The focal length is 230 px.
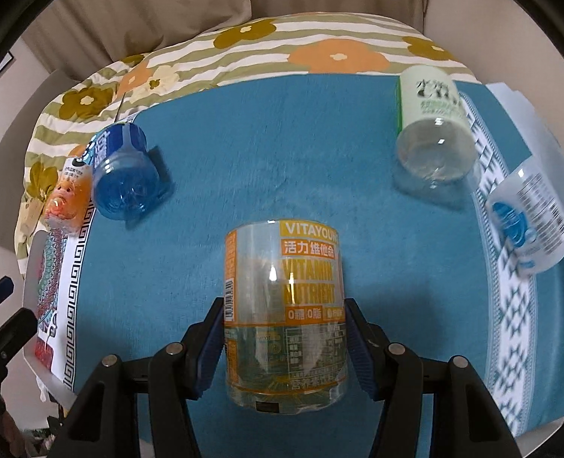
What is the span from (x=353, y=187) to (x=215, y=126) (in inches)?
5.95

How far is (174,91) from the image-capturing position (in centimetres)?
61.0

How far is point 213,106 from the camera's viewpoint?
0.228 meters

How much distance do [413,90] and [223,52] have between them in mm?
808

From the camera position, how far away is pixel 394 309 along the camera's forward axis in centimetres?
12.4

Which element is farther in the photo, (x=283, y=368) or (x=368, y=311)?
(x=368, y=311)

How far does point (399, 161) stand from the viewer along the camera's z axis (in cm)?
14.4

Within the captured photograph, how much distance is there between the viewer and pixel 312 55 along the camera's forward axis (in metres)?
0.535

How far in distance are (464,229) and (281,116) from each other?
0.606 ft

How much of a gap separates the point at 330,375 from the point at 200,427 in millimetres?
118

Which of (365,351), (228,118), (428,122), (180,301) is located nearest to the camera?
(365,351)

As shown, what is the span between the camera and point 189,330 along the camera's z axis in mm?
82

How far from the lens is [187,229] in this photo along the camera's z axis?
0.172 metres

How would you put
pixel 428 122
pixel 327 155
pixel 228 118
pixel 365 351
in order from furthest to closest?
pixel 228 118, pixel 327 155, pixel 428 122, pixel 365 351

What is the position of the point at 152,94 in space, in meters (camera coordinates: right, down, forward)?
(-0.469, -0.504, 0.639)

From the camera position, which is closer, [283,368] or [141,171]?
[283,368]

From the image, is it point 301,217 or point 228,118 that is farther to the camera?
point 228,118

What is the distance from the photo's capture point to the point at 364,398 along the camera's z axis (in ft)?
0.346

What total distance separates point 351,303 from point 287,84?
0.233 m

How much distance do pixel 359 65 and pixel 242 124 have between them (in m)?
0.516

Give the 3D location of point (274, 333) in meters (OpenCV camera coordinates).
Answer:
(-0.003, 0.039, 0.079)

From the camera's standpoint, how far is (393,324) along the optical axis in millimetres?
121

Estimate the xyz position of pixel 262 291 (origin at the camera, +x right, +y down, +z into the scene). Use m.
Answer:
(-0.008, 0.024, 0.086)
